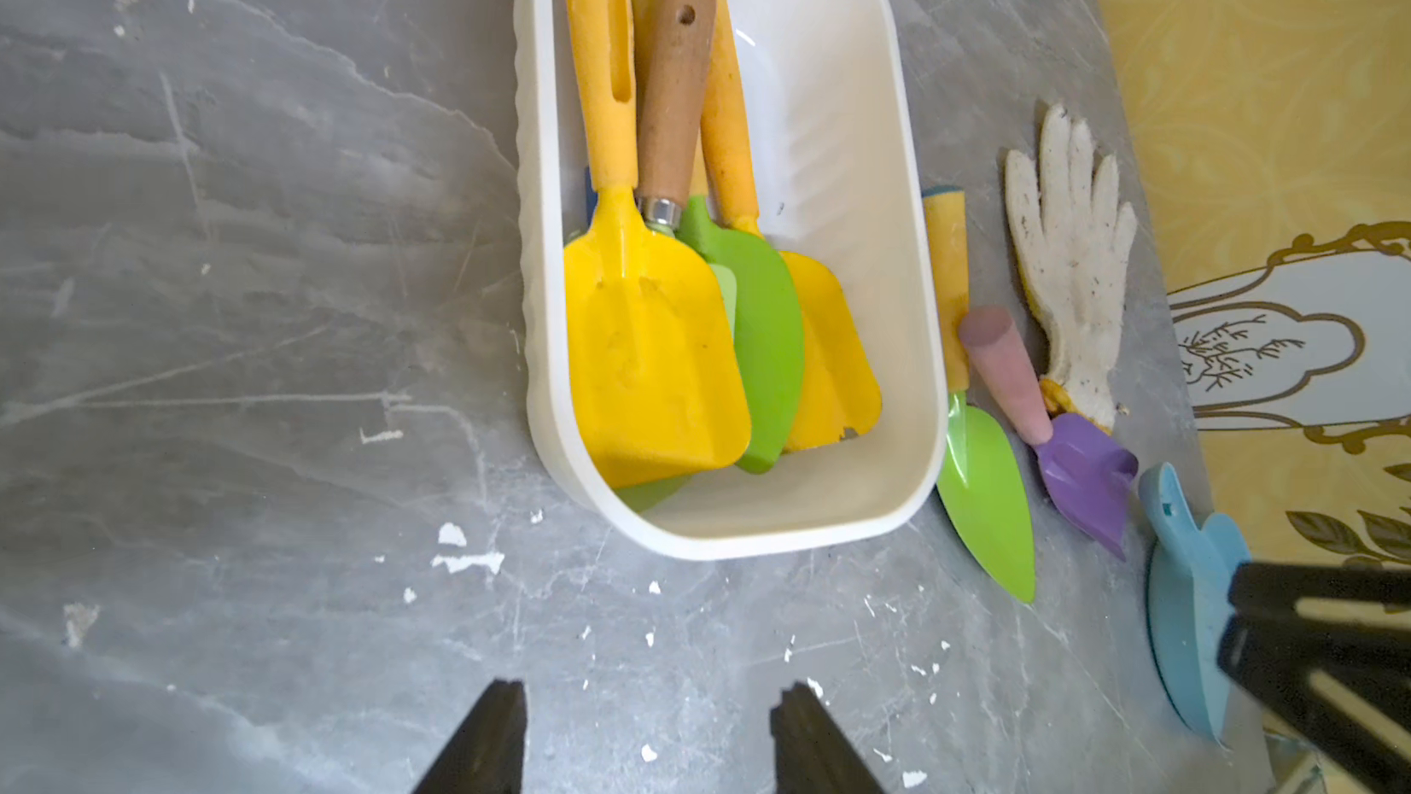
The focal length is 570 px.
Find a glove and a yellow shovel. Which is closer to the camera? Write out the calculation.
Glove: at (1075, 237), depth ≈ 41.2 cm
Yellow shovel: at (660, 400), depth ≈ 21.0 cm
Depths: 21.0 < 41.2
Closer to the camera: yellow shovel
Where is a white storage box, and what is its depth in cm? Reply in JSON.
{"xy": [836, 169], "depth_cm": 26.7}
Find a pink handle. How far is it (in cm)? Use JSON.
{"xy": [989, 336], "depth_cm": 28.6}
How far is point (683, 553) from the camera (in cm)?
16.2
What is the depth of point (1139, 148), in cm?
54.6
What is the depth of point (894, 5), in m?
0.369
